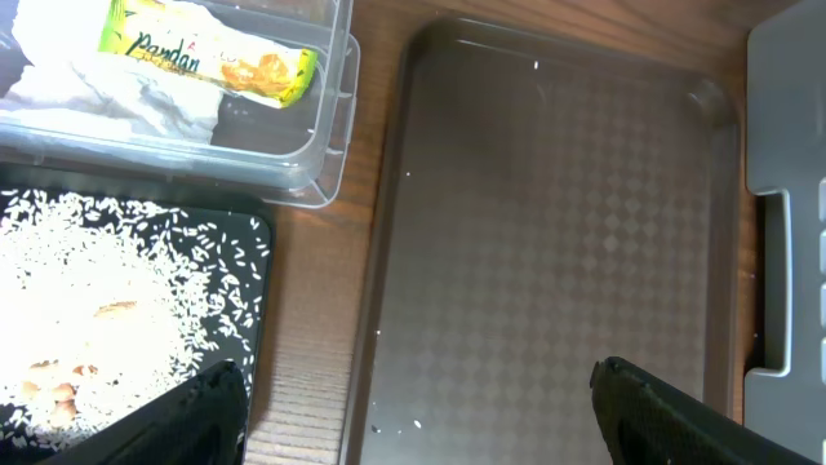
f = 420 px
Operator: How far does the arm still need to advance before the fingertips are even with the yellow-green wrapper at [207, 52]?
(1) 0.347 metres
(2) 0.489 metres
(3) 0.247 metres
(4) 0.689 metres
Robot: 3
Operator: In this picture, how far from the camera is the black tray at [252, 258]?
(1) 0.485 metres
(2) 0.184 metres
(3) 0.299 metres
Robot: 3
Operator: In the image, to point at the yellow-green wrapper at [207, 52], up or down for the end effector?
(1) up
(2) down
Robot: 1
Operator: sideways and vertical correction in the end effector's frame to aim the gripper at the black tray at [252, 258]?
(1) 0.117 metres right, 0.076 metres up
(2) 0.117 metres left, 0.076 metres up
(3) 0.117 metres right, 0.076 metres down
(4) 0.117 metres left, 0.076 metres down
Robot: 4
